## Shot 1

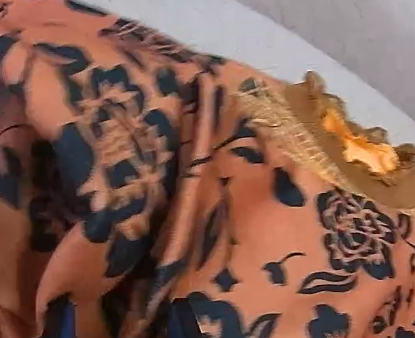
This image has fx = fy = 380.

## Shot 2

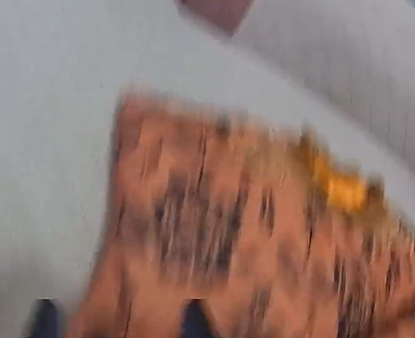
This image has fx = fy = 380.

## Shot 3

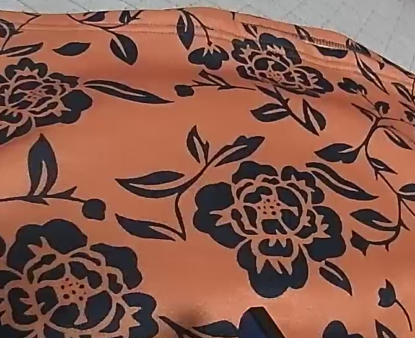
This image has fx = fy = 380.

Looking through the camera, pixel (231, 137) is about 21 centimeters away.
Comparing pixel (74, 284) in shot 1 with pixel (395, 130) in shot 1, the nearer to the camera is pixel (74, 284) in shot 1.
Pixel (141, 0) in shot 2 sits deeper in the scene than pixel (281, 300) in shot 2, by 18 centimeters.
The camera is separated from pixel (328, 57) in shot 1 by 45 centimeters.
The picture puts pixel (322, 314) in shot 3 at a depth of 16 centimeters.
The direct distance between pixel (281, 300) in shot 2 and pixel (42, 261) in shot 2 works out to 16 centimeters.
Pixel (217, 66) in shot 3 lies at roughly 27 centimeters from the camera.
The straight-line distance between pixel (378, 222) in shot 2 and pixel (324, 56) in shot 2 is 26 centimeters.
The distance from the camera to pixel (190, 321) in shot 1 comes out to 10 centimeters.
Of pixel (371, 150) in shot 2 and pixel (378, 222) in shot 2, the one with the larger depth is pixel (371, 150) in shot 2.
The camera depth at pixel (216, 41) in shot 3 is 27 centimeters.
